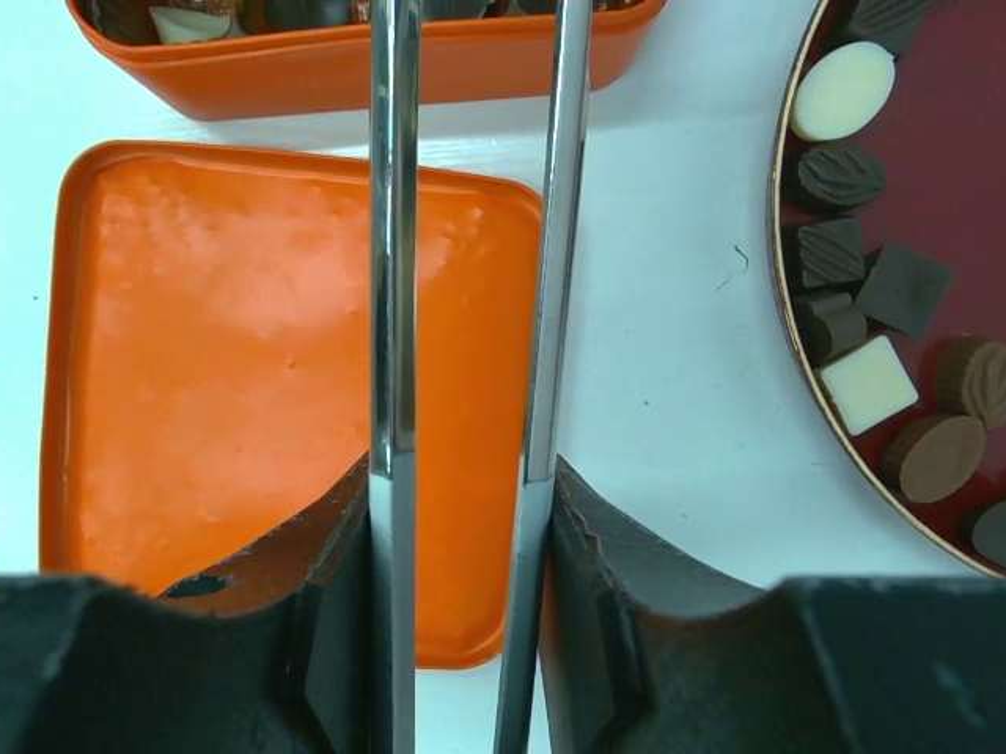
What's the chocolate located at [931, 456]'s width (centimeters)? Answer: around 3.7 centimeters
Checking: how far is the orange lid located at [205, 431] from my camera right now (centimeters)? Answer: around 26.4 centimeters
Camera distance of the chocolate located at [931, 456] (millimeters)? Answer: around 243 millimeters
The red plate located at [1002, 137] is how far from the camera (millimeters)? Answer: around 250 millimeters
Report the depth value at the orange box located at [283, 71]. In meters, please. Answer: around 0.217 meters
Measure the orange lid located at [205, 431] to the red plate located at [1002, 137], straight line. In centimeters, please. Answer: around 32.0 centimeters
